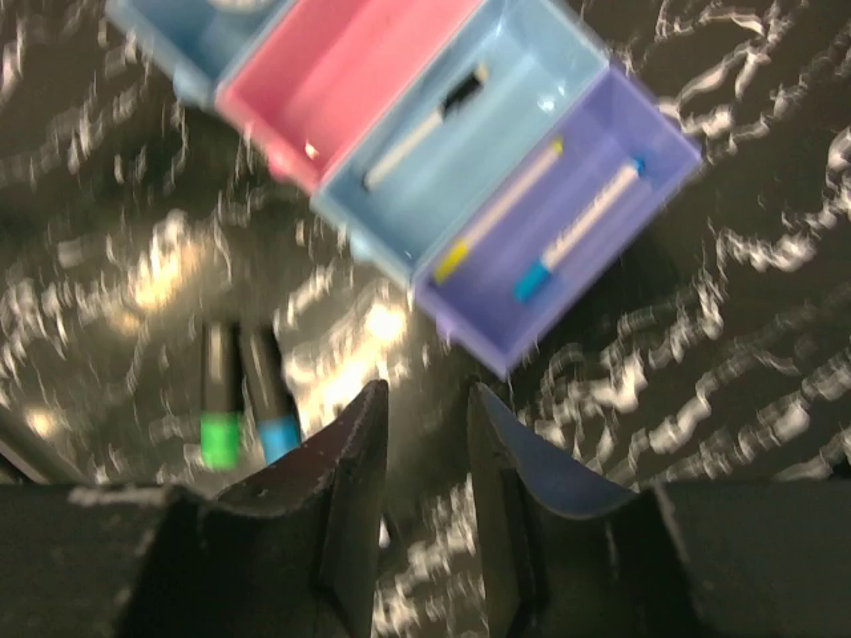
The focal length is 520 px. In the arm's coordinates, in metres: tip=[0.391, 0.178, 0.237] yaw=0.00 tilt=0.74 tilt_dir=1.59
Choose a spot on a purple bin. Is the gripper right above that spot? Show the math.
Purple bin: at (616, 125)
Where the gripper would land: (432, 324)
Offset right in the picture ≈ 0.119 m
Offset up in the picture ≈ 0.122 m
Picture right, in the arm's axes = (cos(yaw), sin(yaw)) = (cos(0.00), sin(0.00)) = (1.000, 0.000)
Picture up, in the arm's axes = (-sin(yaw), cos(yaw)) = (0.000, 1.000)
Move = offset right × picture right + offset up × picture up = 0.119 × (1.000, 0.000) + 0.122 × (0.000, 1.000) = (0.119, 0.122) m
Goal = tip + move = (0.391, 0.178) + (0.119, 0.122) = (0.510, 0.300) m
Length of the move = √(0.119² + 0.122²) = 0.170 m
Lined up (within 0.02 m)? 0.170 ≥ 0.02, so no
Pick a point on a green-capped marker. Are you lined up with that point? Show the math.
Green-capped marker: at (222, 406)
Where the gripper would land: (432, 324)
Offset right in the picture ≈ -0.155 m
Offset up in the picture ≈ -0.067 m
Picture right, in the arm's axes = (cos(yaw), sin(yaw)) = (cos(0.00), sin(0.00)) = (1.000, 0.000)
Picture up, in the arm's axes = (-sin(yaw), cos(yaw)) = (0.000, 1.000)
Move = offset right × picture right + offset up × picture up = -0.155 × (1.000, 0.000) + (-0.067) × (0.000, 1.000) = (-0.155, -0.067) m
Goal = tip + move = (0.391, 0.178) + (-0.155, -0.067) = (0.236, 0.111) m
Length of the move = √((-0.155)² + (-0.067)²) = 0.169 m
Lined up (within 0.02 m)? 0.169 ≥ 0.02, so no
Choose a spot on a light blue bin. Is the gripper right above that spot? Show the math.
Light blue bin: at (541, 59)
Where the gripper would land: (432, 324)
Offset right in the picture ≈ 0.072 m
Offset up in the picture ≈ 0.168 m
Picture right, in the arm's axes = (cos(yaw), sin(yaw)) = (cos(0.00), sin(0.00)) = (1.000, 0.000)
Picture up, in the arm's axes = (-sin(yaw), cos(yaw)) = (0.000, 1.000)
Move = offset right × picture right + offset up × picture up = 0.072 × (1.000, 0.000) + 0.168 × (0.000, 1.000) = (0.072, 0.168) m
Goal = tip + move = (0.391, 0.178) + (0.072, 0.168) = (0.463, 0.346) m
Length of the move = √(0.072² + 0.168²) = 0.183 m
Lined up (within 0.02 m)? 0.183 ≥ 0.02, so no
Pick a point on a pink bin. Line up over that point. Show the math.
Pink bin: at (338, 60)
Where the gripper would land: (432, 324)
Offset right in the picture ≈ -0.063 m
Offset up in the picture ≈ 0.172 m
Picture right, in the arm's axes = (cos(yaw), sin(yaw)) = (cos(0.00), sin(0.00)) = (1.000, 0.000)
Picture up, in the arm's axes = (-sin(yaw), cos(yaw)) = (0.000, 1.000)
Move = offset right × picture right + offset up × picture up = -0.063 × (1.000, 0.000) + 0.172 × (0.000, 1.000) = (-0.063, 0.172) m
Goal = tip + move = (0.391, 0.178) + (-0.063, 0.172) = (0.328, 0.350) m
Length of the move = √((-0.063)² + 0.172²) = 0.183 m
Lined up to begin with (within 0.02 m)? 0.183 ≥ 0.02, so no
